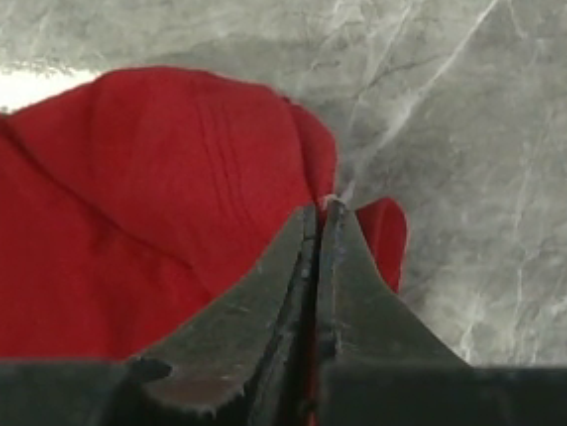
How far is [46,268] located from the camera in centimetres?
31.5

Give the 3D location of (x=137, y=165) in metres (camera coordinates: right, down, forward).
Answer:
(-0.053, -0.018, 0.294)

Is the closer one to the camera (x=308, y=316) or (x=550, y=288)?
(x=308, y=316)

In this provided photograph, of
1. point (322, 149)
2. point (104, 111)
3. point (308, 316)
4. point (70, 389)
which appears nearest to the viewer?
point (70, 389)

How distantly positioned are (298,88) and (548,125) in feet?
0.340

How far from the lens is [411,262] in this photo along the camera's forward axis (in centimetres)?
31.7

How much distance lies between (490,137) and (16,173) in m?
0.188

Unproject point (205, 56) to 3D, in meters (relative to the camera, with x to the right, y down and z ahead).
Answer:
(-0.031, -0.063, 0.314)

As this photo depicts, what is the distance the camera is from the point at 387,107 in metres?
0.313

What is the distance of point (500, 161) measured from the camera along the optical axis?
312 mm

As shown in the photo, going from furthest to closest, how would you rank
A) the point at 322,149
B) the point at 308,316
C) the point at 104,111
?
the point at 104,111, the point at 322,149, the point at 308,316

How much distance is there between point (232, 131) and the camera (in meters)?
0.274

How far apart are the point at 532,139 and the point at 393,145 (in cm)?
5.7

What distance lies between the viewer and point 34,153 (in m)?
0.309

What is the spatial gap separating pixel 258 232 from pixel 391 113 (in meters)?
0.079

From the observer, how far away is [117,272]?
12.30 inches

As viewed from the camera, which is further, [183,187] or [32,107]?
[32,107]

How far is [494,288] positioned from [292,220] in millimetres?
199

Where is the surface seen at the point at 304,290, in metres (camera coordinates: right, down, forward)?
(0.003, 0.010, 0.107)

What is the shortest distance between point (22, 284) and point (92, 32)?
0.336 ft

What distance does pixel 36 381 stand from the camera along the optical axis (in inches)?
1.41

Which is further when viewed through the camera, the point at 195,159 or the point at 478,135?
the point at 478,135

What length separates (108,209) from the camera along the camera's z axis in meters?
0.306
